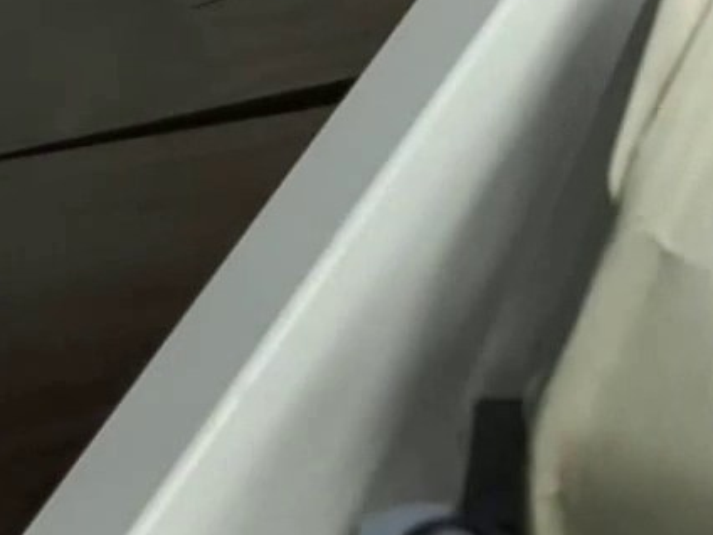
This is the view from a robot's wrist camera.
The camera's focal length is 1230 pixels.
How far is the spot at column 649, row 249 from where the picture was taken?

About 16 cm.

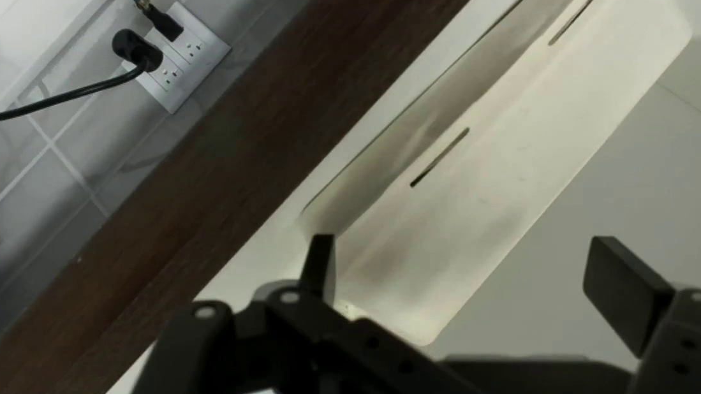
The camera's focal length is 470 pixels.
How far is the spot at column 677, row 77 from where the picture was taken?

About 44 cm.

